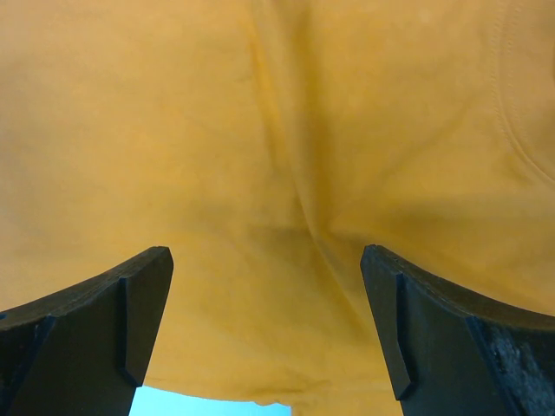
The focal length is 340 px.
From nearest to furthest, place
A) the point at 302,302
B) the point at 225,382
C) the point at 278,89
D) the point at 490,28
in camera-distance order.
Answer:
1. the point at 490,28
2. the point at 278,89
3. the point at 302,302
4. the point at 225,382

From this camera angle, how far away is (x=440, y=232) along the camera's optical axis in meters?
0.17

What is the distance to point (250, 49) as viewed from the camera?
0.590 feet

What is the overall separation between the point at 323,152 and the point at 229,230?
2.94 inches

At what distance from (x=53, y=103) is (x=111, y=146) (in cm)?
5.5

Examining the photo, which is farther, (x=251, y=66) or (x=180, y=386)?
(x=180, y=386)

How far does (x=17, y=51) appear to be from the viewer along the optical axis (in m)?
0.23

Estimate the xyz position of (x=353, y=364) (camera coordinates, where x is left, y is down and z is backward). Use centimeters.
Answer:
(-4.3, 9.1, -20.0)

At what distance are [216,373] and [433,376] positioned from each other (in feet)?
0.62

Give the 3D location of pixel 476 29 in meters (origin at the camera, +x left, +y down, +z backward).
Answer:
(-0.086, -0.078, -0.146)

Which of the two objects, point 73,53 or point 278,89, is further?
point 73,53

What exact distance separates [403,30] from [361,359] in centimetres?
17.5

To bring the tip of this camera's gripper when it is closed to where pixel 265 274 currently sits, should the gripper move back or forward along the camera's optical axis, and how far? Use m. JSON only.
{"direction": "forward", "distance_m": 0.058}

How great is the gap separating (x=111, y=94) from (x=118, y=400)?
0.18 metres

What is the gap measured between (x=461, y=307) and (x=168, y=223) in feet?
0.61

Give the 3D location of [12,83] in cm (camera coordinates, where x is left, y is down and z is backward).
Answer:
(19.1, -9.0, -24.0)

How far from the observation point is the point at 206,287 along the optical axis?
223 mm

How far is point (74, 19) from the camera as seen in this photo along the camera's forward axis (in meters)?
0.21

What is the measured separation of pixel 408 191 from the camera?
0.557ft

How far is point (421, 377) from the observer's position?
91 millimetres

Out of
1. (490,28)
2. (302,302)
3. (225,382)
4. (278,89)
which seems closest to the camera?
(490,28)

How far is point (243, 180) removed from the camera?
7.80 inches

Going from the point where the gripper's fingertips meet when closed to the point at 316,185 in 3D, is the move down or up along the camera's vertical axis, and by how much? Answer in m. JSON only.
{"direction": "up", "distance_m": 0.033}

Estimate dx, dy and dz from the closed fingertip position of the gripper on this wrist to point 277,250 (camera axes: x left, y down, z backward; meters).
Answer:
(-0.005, 0.004, -0.052)

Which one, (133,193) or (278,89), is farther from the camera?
(133,193)

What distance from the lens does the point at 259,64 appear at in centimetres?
18.0

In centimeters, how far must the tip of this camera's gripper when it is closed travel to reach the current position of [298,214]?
4.9
